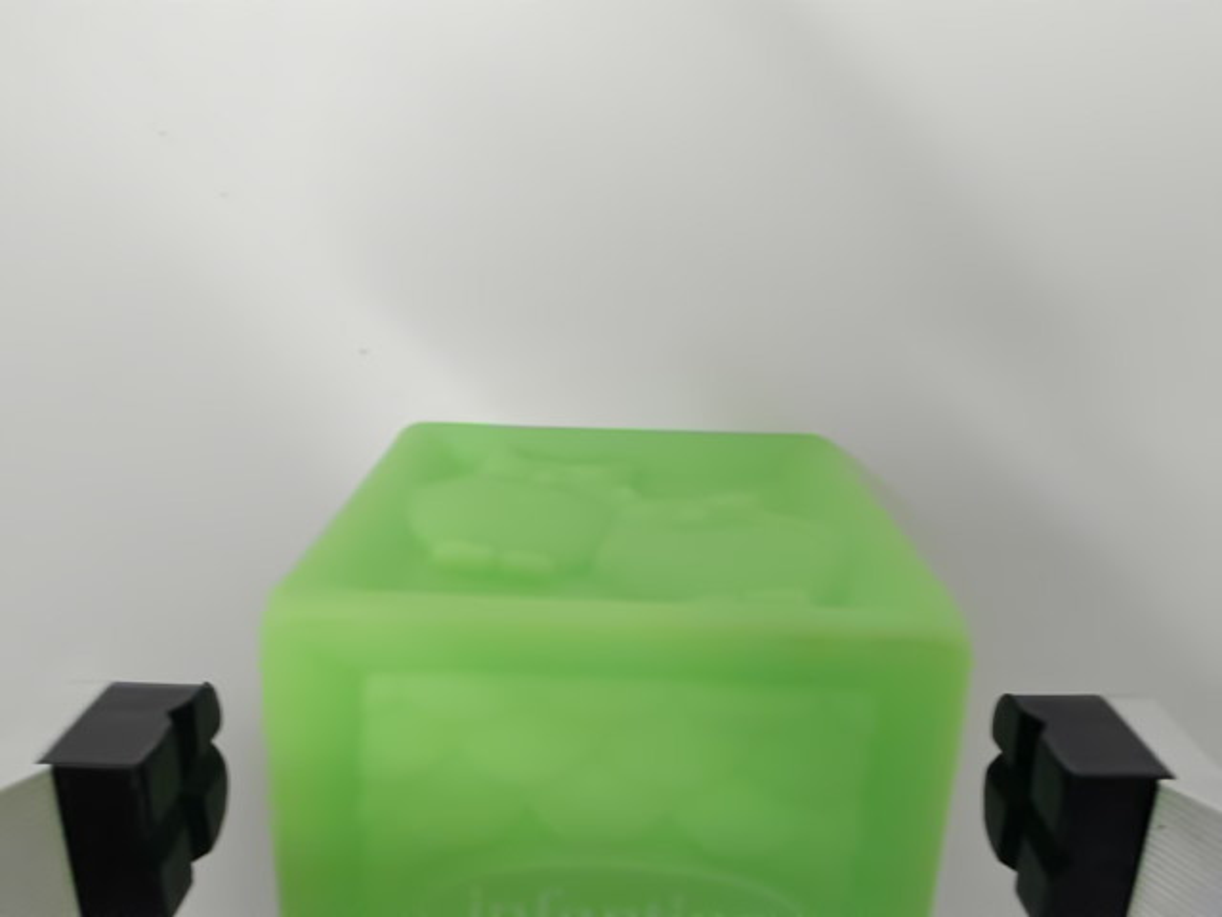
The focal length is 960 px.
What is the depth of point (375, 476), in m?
0.103
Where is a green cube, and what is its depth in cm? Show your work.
Location: (592, 673)
Edges: (264, 670), (967, 670)
Size in pixels = 967 - 264 = 703 px
Real size ≈ 5.4 cm
Distance from the camera = focal length × real size / size in pixels = 960 × 5.4 / 703 = 7.4 cm
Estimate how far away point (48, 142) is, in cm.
11.0
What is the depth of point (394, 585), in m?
0.080
